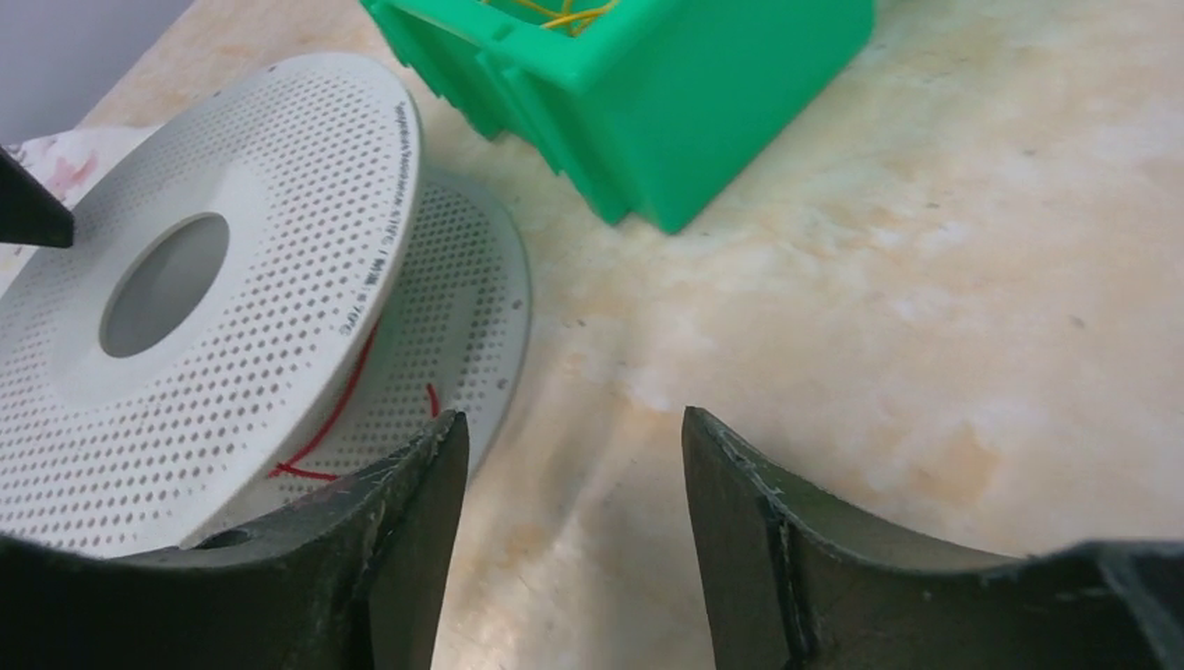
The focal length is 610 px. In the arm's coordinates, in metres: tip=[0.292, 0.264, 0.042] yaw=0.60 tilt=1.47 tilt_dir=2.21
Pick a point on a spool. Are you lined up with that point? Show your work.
Spool: pixel (272, 229)
Spot straight below the gripper: (618, 464)
Offset right in the picture ~ -0.079 m
Offset up in the picture ~ 0.058 m
Picture right, in the arm's axes = (cos(yaw), sin(yaw)) = (cos(0.60), sin(0.60)) = (0.825, 0.565)
Picture up, in the arm's axes = (-sin(yaw), cos(yaw)) = (-0.565, 0.825)
Move = offset right * picture right + offset up * picture up = -0.079 * (0.825, 0.565) + 0.058 * (-0.565, 0.825) = (-0.098, 0.003) m
New position = tip + move = (0.292, 0.264) + (-0.098, 0.003) = (0.194, 0.267) m
Length of the move = sqrt((-0.098)**2 + 0.003**2) = 0.098 m
Lined up (within 0.02 m)? 0.098 >= 0.02, so no
